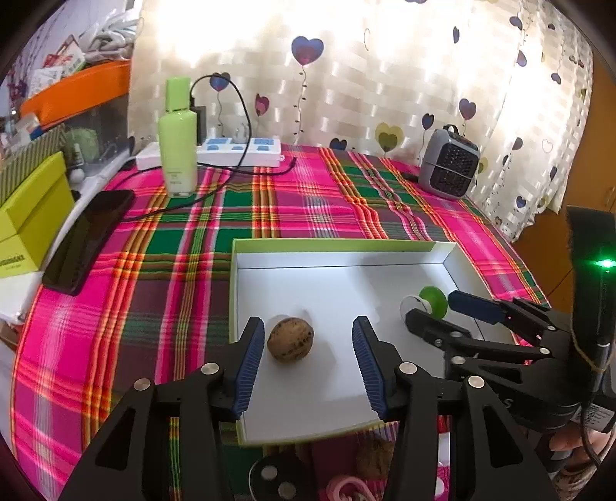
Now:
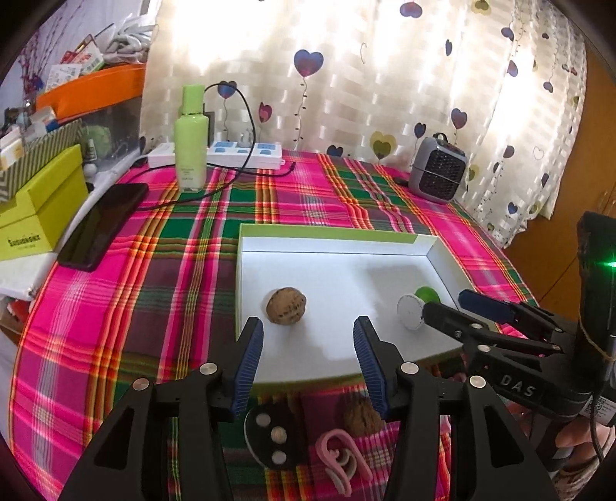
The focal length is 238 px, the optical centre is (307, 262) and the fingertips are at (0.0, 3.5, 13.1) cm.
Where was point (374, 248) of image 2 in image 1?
[387, 259]
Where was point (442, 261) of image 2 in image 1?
[459, 269]
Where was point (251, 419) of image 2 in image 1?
[256, 472]
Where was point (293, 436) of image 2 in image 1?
[302, 488]
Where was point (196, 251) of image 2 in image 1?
[186, 270]
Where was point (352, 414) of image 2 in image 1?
[366, 460]
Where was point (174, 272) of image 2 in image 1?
[162, 296]
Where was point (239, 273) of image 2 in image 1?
[233, 297]
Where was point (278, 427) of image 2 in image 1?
[286, 483]
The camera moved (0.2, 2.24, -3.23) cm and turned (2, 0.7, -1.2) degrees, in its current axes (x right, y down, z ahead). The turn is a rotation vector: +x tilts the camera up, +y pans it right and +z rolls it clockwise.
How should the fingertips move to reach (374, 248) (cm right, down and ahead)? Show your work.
Same point in image 1: (387, 259)
Lens distortion: small
Without the rotation = (387, 259) rotated by (-2, -0.7, 1.2) degrees = (384, 269)
Shift in y = 269 − 248 = 21 px
Pixels from centre = 269 − 262 = 7 px
Depth = (focal length × move down − pixels from centre × move ahead) / shift = (238 × 2.24 − 7 × (-3.23)) / 21 = (533.12 − (-22.61)) / 21 = 555.73 / 21 = 26.5 cm
Right of the camera ≈ 7.7 cm
Down from the camera ≈ -1.5 cm
From the fingertips = (right, down, depth) − fingertips = (7.7, -1.5, 26.5) − (0.0, 3.5, 13.1) = (7.7, -5.0, 13.4) cm
Is that point where the fingertips would close? no
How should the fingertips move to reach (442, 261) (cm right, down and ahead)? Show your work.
Same point in image 1: (459, 269)
Lens distortion: too large to triangulate
Depth ≈ 26.3 cm
Right of the camera ≈ 16.8 cm
Down from the camera ≈ -0.1 cm
From the fingertips = (right, down, depth) − fingertips = (16.8, -0.1, 26.3) − (0.0, 3.5, 13.1) = (16.8, -3.6, 13.2) cm
Is that point where the fingertips would close? no
